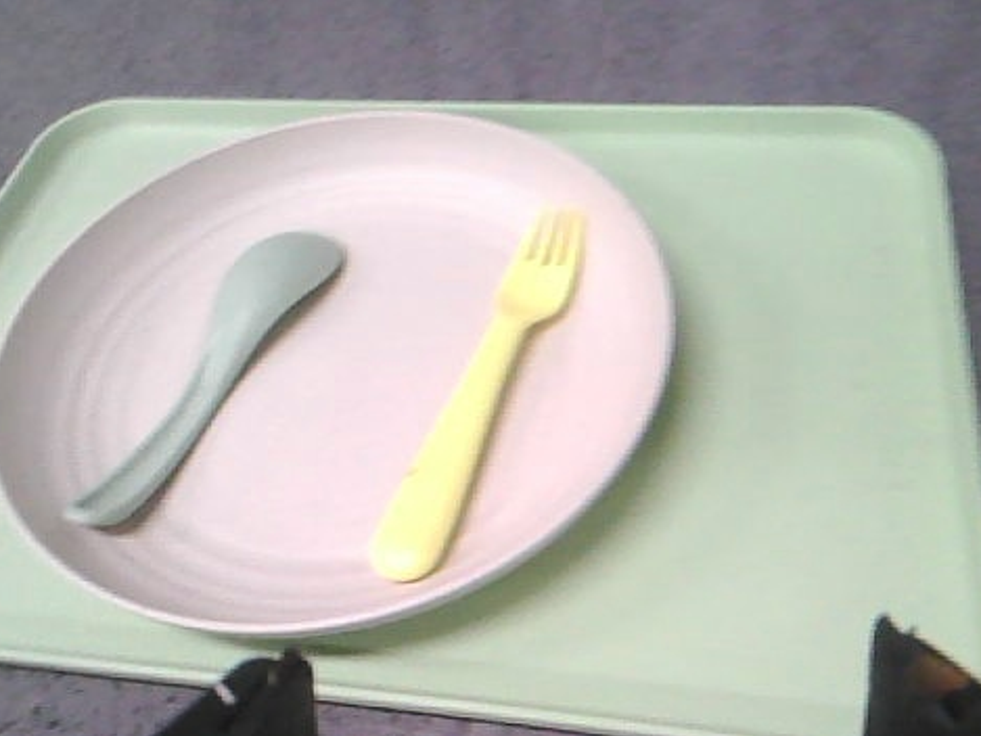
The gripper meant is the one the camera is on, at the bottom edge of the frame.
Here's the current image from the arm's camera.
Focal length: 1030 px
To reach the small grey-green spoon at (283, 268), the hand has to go left.
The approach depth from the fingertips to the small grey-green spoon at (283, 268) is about 11.0 inches.
